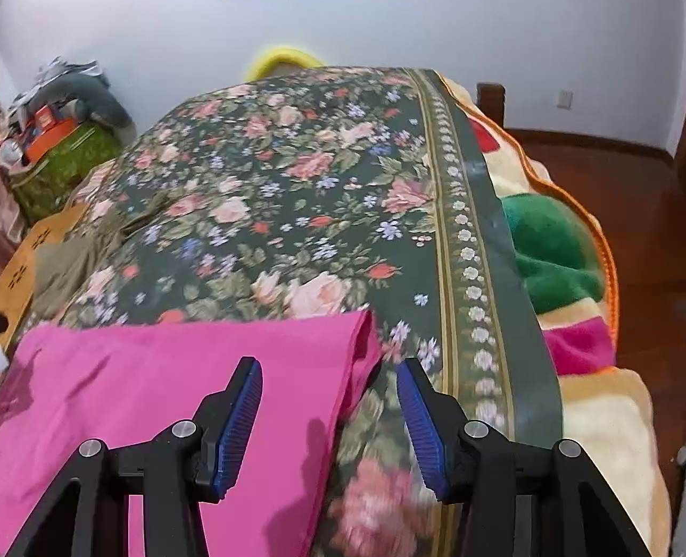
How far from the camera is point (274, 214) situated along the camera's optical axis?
358 millimetres

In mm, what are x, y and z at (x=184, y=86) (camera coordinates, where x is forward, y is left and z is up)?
(1232, 736, 917)

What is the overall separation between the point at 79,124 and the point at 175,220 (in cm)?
153.3

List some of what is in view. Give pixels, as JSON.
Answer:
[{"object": "wooden floor", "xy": [646, 211]}]

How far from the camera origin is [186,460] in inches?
2.50

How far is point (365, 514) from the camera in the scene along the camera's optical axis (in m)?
0.13

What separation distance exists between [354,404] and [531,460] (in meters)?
0.13

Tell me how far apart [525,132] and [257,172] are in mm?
1475

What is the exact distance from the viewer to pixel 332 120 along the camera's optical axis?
459 mm

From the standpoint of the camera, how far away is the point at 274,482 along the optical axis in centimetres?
15.2

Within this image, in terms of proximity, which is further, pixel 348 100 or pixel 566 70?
pixel 566 70

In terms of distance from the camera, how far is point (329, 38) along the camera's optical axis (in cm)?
107.9

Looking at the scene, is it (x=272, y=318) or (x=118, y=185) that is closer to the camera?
(x=272, y=318)

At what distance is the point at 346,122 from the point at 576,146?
1583 mm

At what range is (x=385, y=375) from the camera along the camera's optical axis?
0.626ft

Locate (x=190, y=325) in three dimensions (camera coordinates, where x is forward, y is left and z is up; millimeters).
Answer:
(243, 122, -37)

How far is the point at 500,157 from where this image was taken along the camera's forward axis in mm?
312
